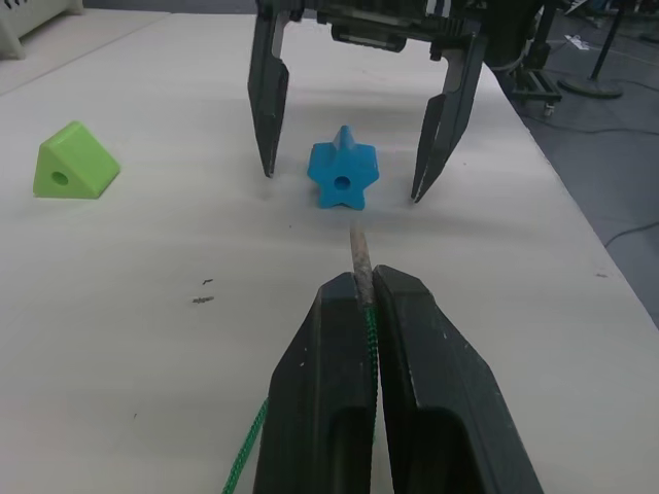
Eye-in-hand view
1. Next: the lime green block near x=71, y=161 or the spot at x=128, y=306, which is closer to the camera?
The spot at x=128, y=306, I think.
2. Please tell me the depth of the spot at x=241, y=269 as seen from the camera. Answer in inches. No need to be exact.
Maybe 6 in.
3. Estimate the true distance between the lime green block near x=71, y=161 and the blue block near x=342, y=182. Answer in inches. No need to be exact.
Looks like 5 in.
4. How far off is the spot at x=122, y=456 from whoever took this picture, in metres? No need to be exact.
It's roughly 0.11 m from the lens.
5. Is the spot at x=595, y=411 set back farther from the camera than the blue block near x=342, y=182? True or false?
False
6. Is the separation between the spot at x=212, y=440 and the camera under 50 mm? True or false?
False
